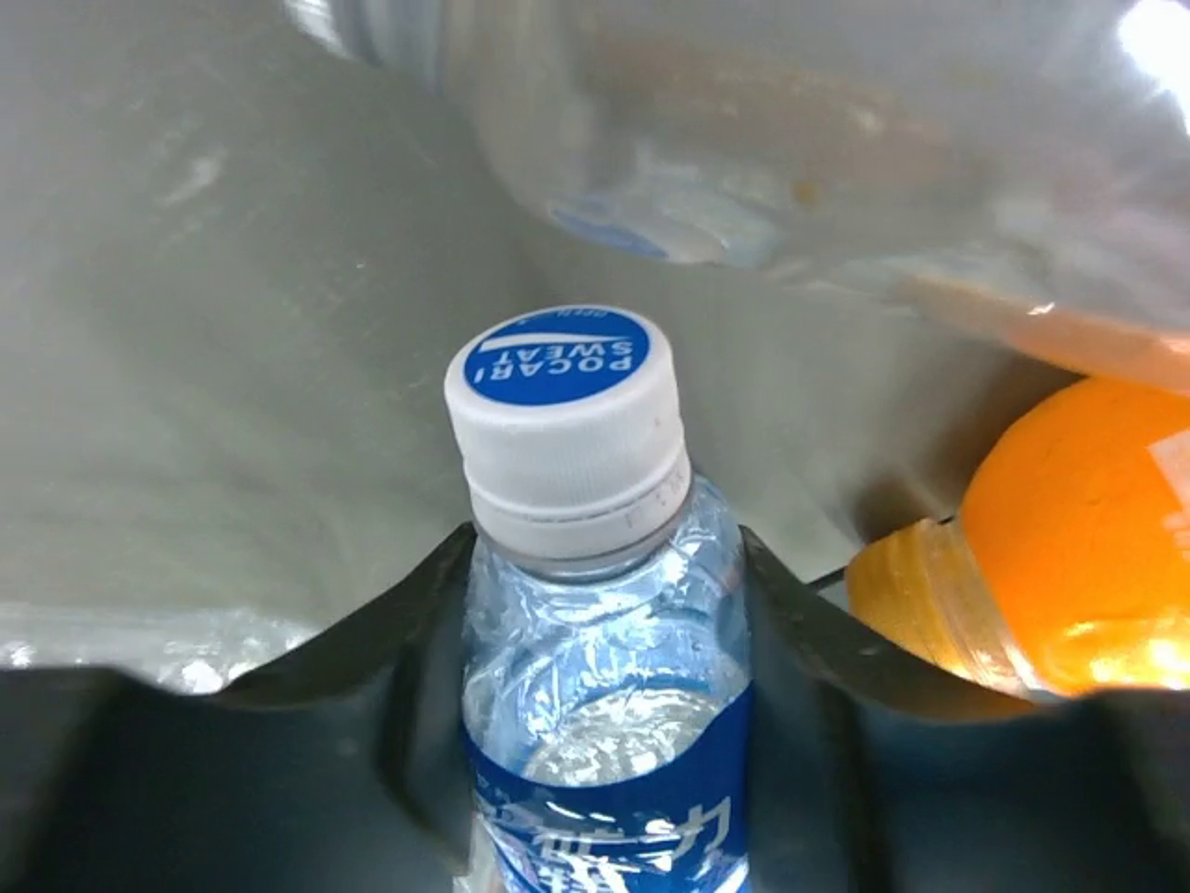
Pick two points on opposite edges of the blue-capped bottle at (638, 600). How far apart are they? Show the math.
Actual size ≈ 4.1 cm
Opposite edges: (467, 610), (743, 594)
Size in the image = √((743 - 467)² + (610 - 594)²) = 276 px
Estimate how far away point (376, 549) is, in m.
0.159
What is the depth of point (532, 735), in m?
0.095
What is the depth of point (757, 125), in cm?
10.8
